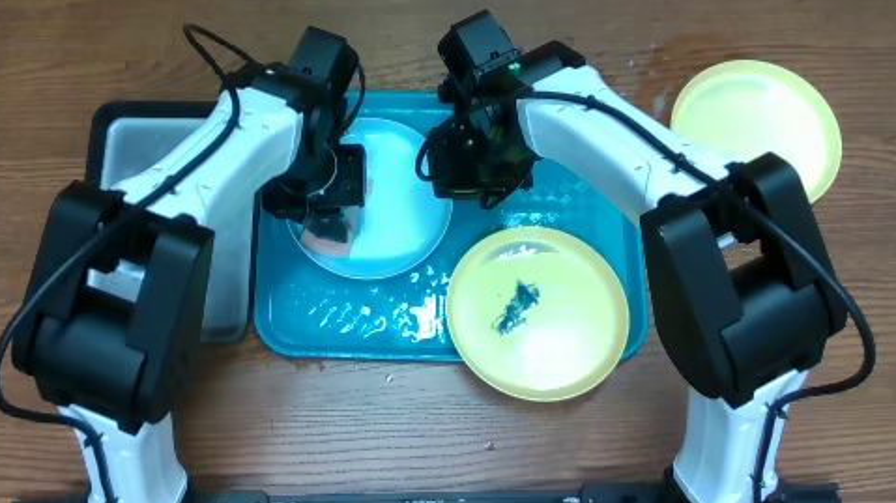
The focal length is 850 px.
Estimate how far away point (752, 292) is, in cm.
50.4
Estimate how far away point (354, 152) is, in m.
0.83
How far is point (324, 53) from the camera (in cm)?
74.1
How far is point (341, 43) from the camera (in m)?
0.74
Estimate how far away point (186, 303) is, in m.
0.48
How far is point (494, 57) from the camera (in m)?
0.74
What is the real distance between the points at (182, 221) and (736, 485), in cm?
44.4
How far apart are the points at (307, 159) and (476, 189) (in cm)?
17.7
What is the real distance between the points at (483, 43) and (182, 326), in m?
0.38
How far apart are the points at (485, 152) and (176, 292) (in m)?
0.39
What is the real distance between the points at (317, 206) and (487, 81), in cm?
22.1
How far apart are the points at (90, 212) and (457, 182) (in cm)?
41.6
